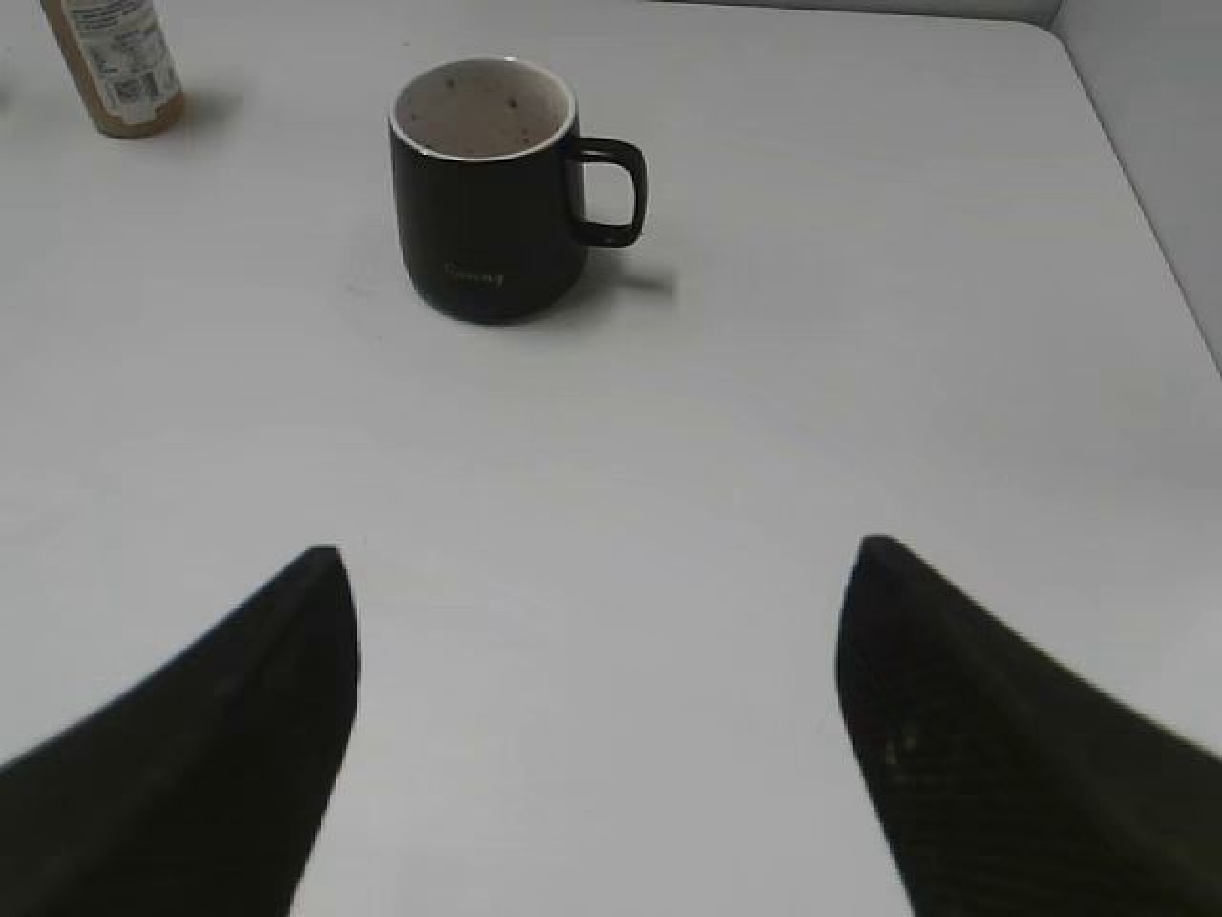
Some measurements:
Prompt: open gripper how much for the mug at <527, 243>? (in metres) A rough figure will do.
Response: around 0.11 m

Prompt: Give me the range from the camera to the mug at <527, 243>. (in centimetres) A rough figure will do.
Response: around 41 cm

